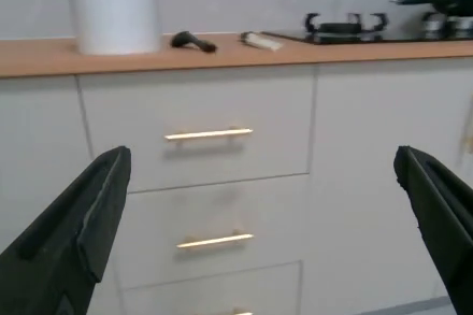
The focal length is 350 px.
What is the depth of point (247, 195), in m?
0.711
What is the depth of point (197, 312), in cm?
81.5
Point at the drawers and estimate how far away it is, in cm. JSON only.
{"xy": [241, 106], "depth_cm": 62.5}
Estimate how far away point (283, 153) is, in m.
0.690
